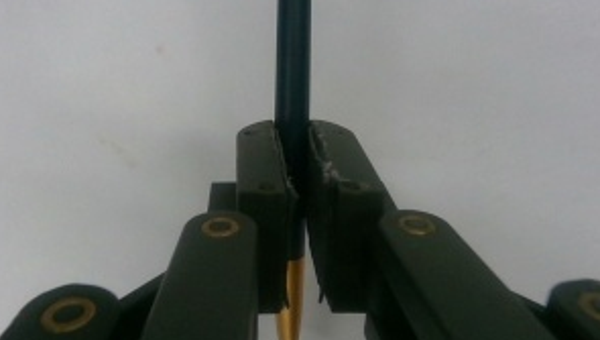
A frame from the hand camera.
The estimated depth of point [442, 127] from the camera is 13.9 centimeters.
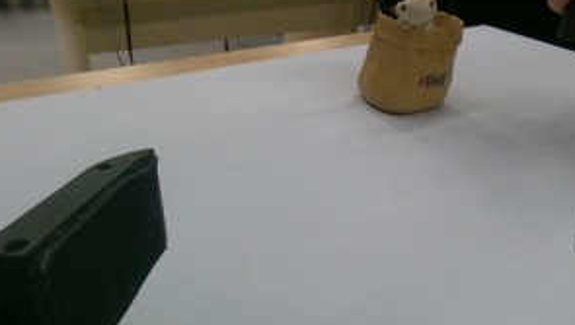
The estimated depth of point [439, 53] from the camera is 34.1 centimeters.
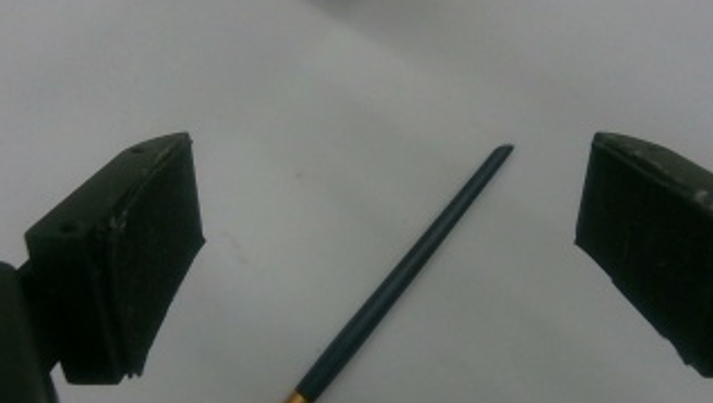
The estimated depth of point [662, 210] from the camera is 7.8 centimeters.
